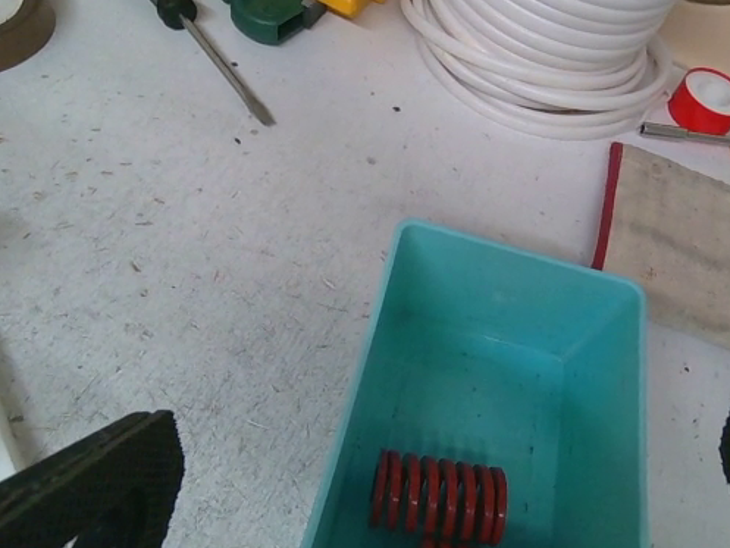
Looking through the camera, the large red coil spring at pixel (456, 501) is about 217 mm away.
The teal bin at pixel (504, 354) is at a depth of 285 mm.
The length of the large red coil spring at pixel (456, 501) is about 52 mm.
